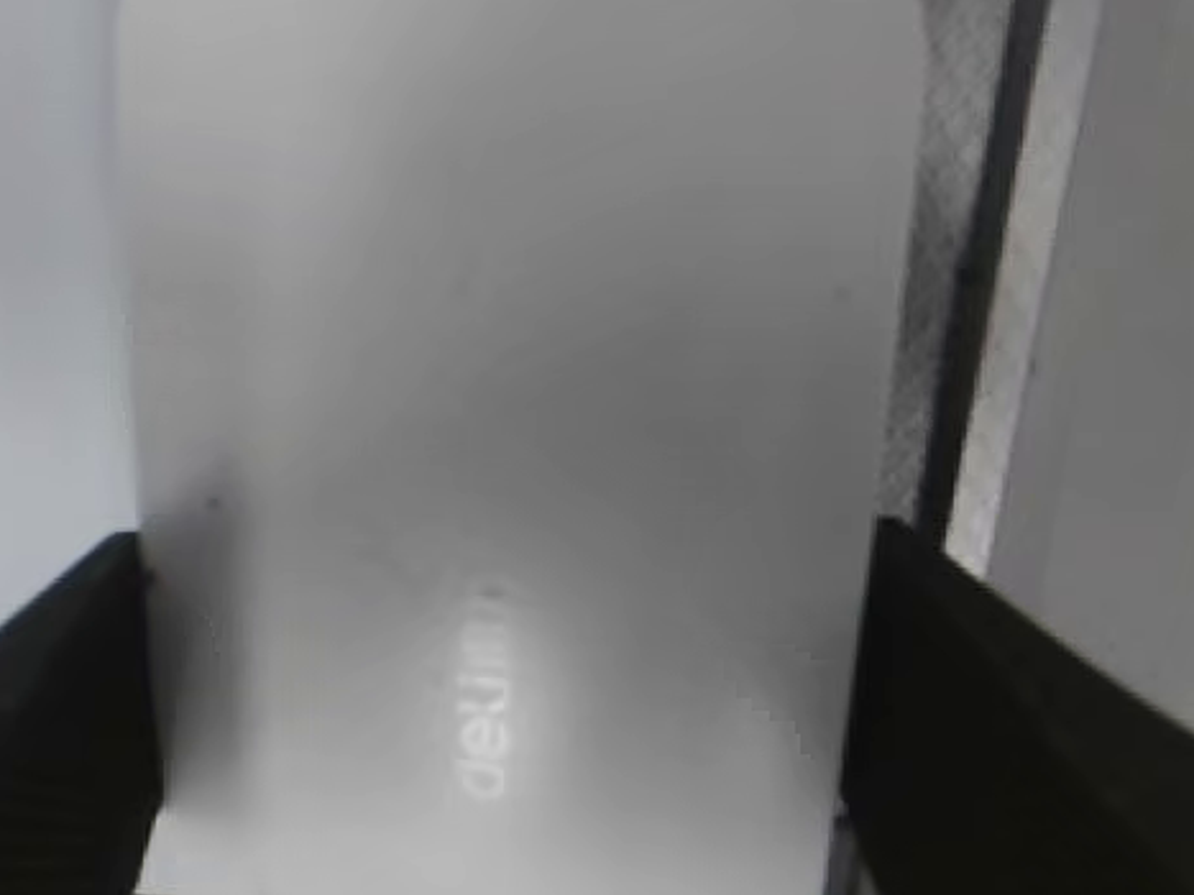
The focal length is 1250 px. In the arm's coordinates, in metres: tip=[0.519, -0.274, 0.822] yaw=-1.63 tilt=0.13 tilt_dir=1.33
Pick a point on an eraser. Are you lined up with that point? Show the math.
Eraser: at (507, 418)
Going straight down, the gripper lands at: (497, 607)
Offset right in the picture ≈ 0.002 m
Offset up in the picture ≈ 0.027 m
Picture right, in the arm's axes = (cos(yaw), sin(yaw)) = (cos(-1.63), sin(-1.63)) = (-0.059, -0.998)
Picture up, in the arm's axes = (-sin(yaw), cos(yaw)) = (0.998, -0.059)
Move = offset right × picture right + offset up × picture up = 0.002 × (-0.059, -0.998) + 0.027 × (0.998, -0.059) = (0.027, -0.004) m
Goal = tip + move = (0.519, -0.274) + (0.027, -0.004) = (0.546, -0.278) m
Distance to move = √(0.027² + (-0.004)²) = 0.027 m
Lined up (within 0.02 m)? 0.027 ≥ 0.02, so no
